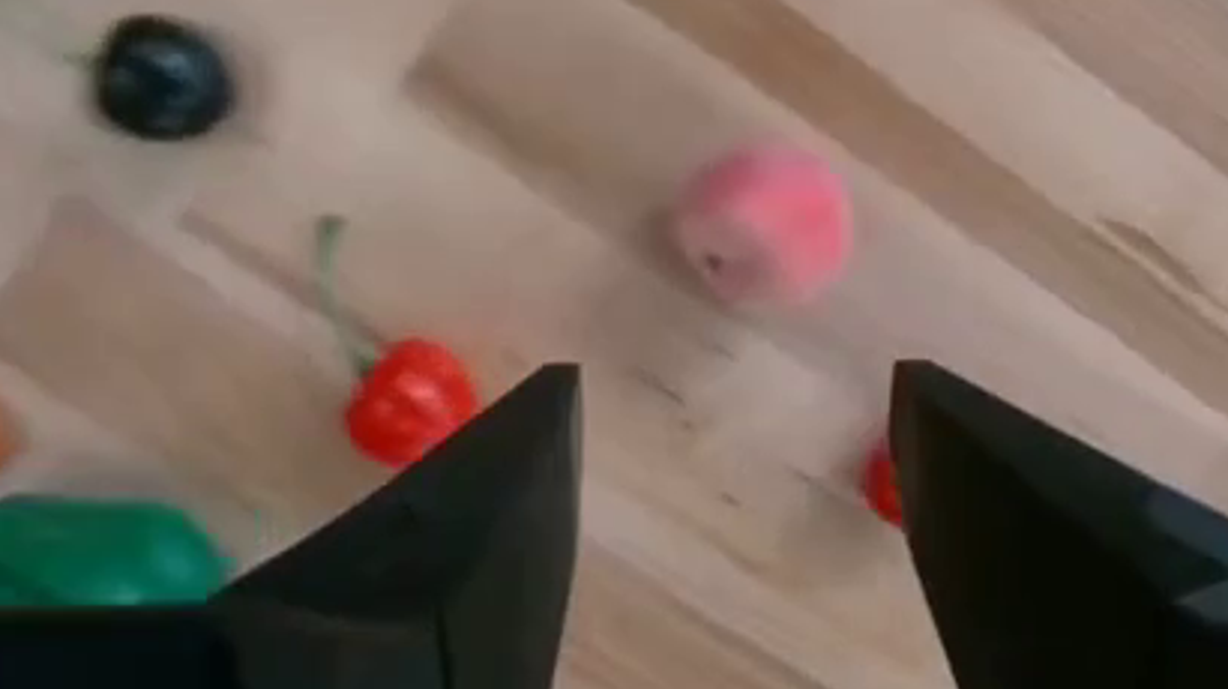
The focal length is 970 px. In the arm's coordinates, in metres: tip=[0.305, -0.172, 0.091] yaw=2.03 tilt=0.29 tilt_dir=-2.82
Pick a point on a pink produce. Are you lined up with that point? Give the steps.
Pink produce: pixel (762, 220)
Going straight down, the gripper lands at: (688, 289)
Error right in the picture ≈ 0.014 m
Error up in the picture ≈ 0.015 m
Picture right, in the arm's axes = (cos(yaw), sin(yaw)) = (cos(2.03), sin(2.03)) = (-0.443, 0.896)
Picture up, in the arm's axes = (-sin(yaw), cos(yaw)) = (-0.896, -0.443)
Move = error right * picture right + error up * picture up = 0.014 * (-0.443, 0.896) + 0.015 * (-0.896, -0.443) = (-0.020, 0.006) m
Target = tip + move = (0.305, -0.172) + (-0.020, 0.006) = (0.285, -0.166) m
Distance to move = sqrt((-0.020)^2 + 0.006^2) = 0.021 m
Lined up (within 0.02 m)? 0.021 >= 0.02, so no
